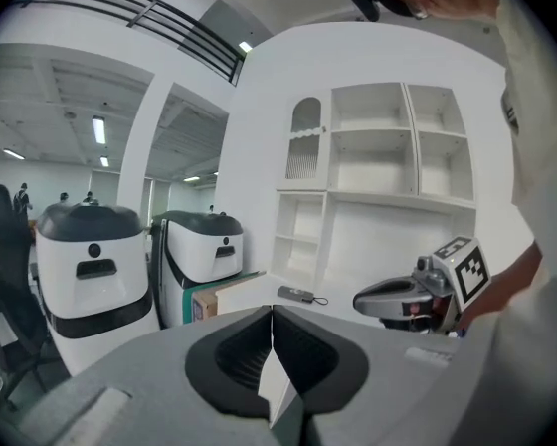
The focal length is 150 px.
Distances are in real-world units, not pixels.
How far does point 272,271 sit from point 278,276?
0.184 feet

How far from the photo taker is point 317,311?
543mm

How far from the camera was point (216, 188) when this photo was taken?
1.673 m

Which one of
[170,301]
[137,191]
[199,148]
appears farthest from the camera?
[199,148]

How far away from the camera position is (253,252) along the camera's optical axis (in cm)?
128.5

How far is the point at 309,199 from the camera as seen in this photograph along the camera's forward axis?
2.998 ft

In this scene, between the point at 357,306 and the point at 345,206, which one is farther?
the point at 345,206

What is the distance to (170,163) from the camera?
3952mm

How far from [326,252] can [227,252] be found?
648 millimetres

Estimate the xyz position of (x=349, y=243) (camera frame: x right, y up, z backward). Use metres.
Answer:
(0.437, -0.122, -0.870)

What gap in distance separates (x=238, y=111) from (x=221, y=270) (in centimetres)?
181.3

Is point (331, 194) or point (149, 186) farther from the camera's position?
point (149, 186)

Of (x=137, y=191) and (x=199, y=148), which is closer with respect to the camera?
(x=137, y=191)

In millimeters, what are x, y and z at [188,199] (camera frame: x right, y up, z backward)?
(-3755, 1016, -5704)

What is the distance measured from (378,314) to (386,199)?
663 millimetres

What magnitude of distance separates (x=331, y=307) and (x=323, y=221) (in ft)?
1.306

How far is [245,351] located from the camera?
0.062 m

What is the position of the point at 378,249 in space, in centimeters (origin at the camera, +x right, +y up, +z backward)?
(57.9, -14.7, -77.4)

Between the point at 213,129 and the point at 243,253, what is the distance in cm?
243.0

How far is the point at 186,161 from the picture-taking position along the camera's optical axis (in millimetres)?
3884

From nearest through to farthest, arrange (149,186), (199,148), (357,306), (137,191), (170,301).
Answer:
1. (357,306)
2. (170,301)
3. (137,191)
4. (199,148)
5. (149,186)

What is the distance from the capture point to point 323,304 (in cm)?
59.5

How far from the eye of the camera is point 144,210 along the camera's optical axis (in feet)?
14.972
